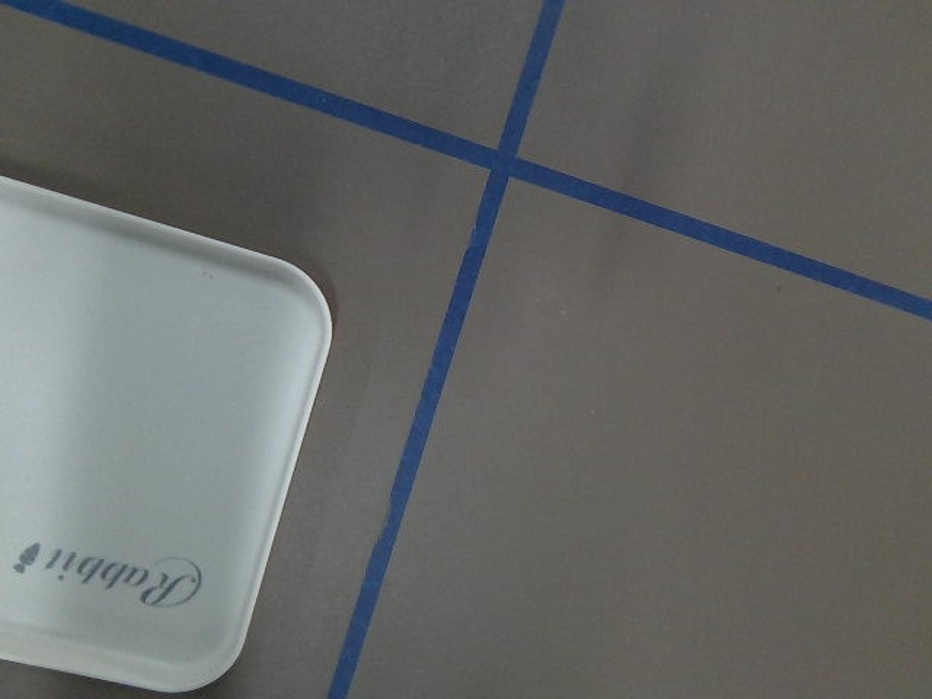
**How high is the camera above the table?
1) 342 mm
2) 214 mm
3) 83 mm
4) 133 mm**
1

